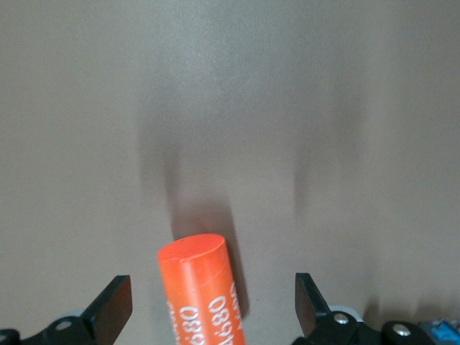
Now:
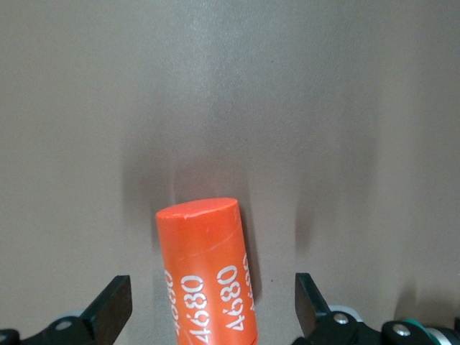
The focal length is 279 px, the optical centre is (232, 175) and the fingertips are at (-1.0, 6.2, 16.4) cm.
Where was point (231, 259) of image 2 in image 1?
[220, 291]
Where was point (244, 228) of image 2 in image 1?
[231, 258]
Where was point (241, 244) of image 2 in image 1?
[228, 276]
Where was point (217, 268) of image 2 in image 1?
[208, 299]
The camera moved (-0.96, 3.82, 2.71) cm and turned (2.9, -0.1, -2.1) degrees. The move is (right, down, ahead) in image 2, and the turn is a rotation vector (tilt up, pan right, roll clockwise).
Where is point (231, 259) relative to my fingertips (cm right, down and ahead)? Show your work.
Same point in image 1: (220, 291)
Lens distortion: small
With the camera's turn undone = (220, 291) rotated by (-2.9, 0.1, 2.1) degrees = (216, 307)
Shift in y = 307 - 259 = 48 px
Pixels from centre = 307 - 175 = 132 px
Depth = (focal length * move down - pixels from centre * move ahead) / shift = (279 * 3.82 - 132 * 2.71) / 48 = (1065.78 - 357.72) / 48 = 708.06 / 48 = 14.8 cm
Right of the camera = (x - centre x) * depth / focal length = (231 - 232) * 14.8 / 279 = -0.1 cm
Down from the camera = (y - centre y) * depth / focal length = (259 - 175) * 14.8 / 279 = 4.5 cm
Offset = (right, down, depth) - fingertips = (-0.1, 4.5, 14.8) - (-1.0, 6.2, 16.4) = (0.9, -1.7, -1.6) cm
Would closing now pinch that exact spot? no
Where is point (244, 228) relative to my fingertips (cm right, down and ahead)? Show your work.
Same point in image 1: (231, 258)
Lens distortion: small
With the camera's turn undone = (231, 258) rotated by (-2.9, 0.1, 2.1) degrees = (228, 274)
Shift in y = 274 - 228 = 46 px
Pixels from centre = 274 - 175 = 99 px
Depth = (focal length * move down - pixels from centre * move ahead) / shift = (279 * 3.82 - 99 * 2.71) / 46 = (1065.78 - 268.29) / 46 = 797.49 / 46 = 17.3 cm
Right of the camera = (x - centre x) * depth / focal length = (244 - 232) * 17.3 / 279 = 0.7 cm
Down from the camera = (y - centre y) * depth / focal length = (228 - 175) * 17.3 / 279 = 3.3 cm
Offset = (right, down, depth) - fingertips = (0.7, 3.3, 17.3) - (-1.0, 6.2, 16.4) = (1.7, -2.9, 0.9) cm
Would closing now pinch that exact spot? no
